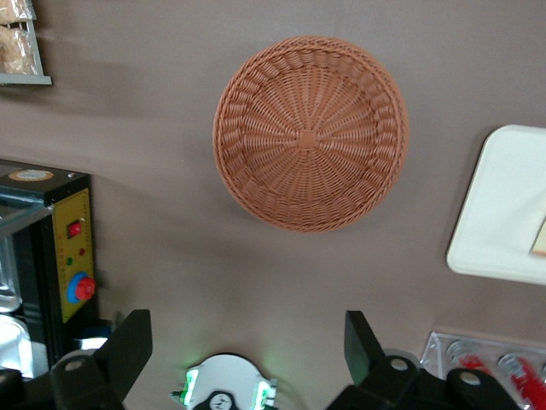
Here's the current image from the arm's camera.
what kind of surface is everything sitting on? a plain grayish-brown surface
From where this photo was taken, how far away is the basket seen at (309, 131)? 0.534 meters
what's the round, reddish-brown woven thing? a wicker basket
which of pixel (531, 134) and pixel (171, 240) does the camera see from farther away pixel (171, 240)
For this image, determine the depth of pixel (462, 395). 0.089 meters
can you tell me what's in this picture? a robot gripper's view of a plain surface with a round woven basket, a white tray, a black and yellow machine with a red button, and some red items in a clear container.
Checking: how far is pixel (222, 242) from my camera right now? 0.630 meters
